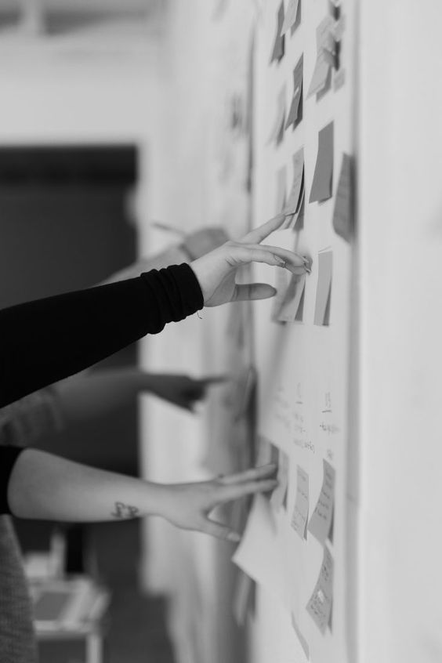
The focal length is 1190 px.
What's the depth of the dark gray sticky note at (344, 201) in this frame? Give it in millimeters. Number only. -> 1059
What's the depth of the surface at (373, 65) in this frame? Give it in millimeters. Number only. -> 1014
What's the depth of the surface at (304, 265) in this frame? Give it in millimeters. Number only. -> 1207
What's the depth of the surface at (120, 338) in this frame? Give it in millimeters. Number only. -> 1164
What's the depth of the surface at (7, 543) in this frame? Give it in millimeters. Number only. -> 1539
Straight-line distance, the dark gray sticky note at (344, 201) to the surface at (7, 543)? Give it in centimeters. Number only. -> 73.1
